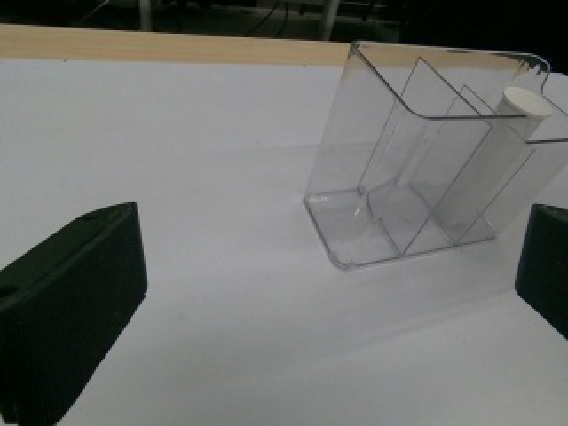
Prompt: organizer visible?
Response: Yes

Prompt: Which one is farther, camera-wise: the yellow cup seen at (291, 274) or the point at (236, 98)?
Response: Yellow cup not visible

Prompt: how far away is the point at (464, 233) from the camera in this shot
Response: 9 inches

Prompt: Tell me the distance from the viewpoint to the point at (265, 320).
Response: 7 inches

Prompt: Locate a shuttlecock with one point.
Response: Shuttlecock not found

